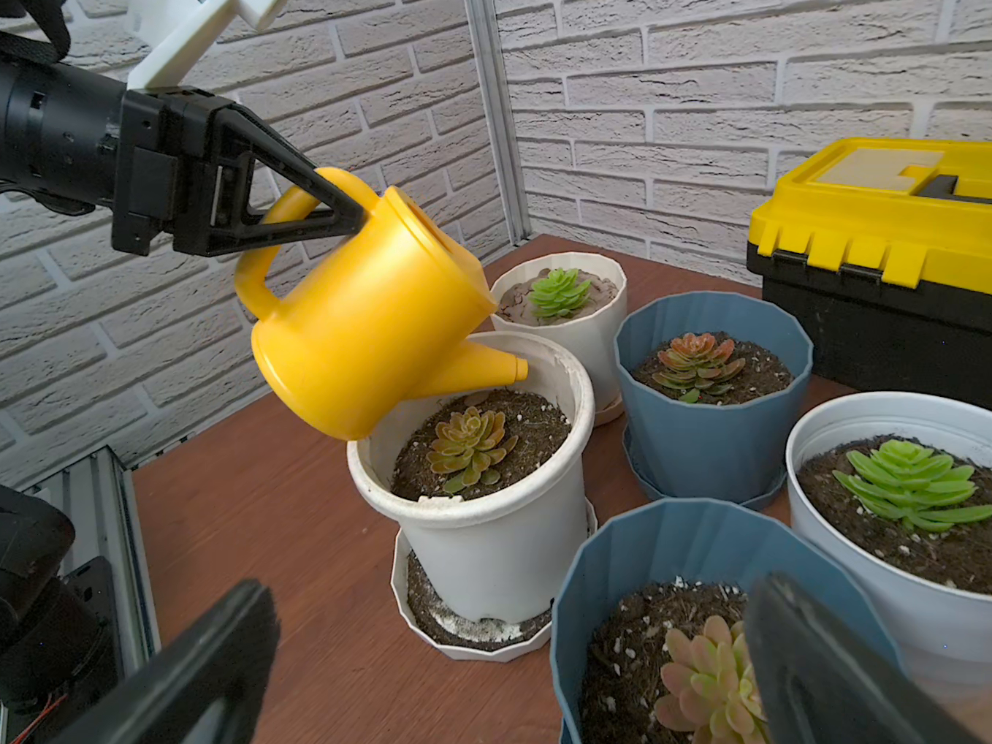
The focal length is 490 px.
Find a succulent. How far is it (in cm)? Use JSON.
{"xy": [906, 481], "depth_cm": 26.2}
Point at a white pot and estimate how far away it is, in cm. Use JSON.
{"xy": [969, 639], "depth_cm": 21.2}
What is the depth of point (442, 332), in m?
0.292
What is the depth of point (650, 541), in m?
0.269
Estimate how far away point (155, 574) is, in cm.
46.6
